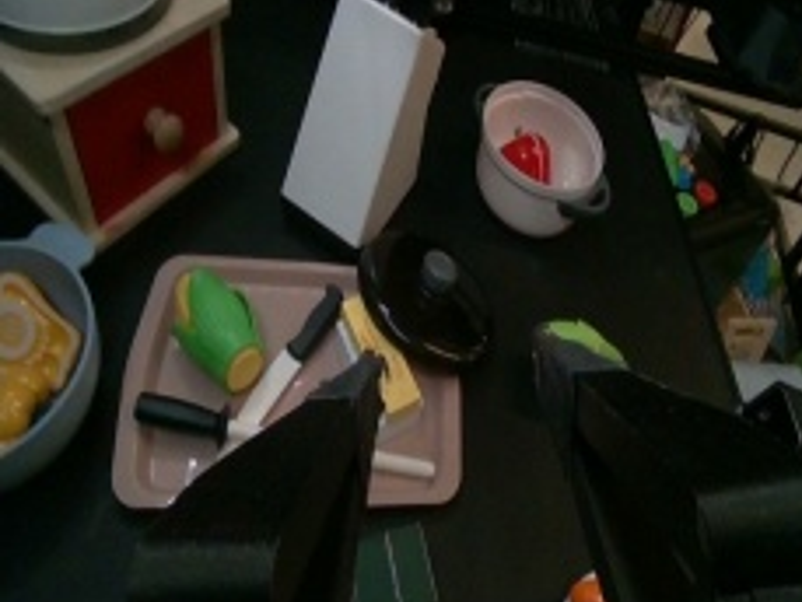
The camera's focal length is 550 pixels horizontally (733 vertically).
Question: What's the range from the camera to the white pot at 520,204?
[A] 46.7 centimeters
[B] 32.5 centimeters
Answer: A

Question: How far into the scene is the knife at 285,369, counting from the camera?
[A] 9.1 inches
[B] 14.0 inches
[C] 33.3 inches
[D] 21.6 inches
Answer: B

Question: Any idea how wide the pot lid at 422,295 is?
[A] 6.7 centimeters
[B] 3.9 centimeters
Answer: A

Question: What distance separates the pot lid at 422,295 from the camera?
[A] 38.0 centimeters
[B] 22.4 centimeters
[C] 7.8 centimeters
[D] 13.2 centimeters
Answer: A

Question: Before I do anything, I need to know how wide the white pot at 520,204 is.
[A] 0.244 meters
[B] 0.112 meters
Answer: B

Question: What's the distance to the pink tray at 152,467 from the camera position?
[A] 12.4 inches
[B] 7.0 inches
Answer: A

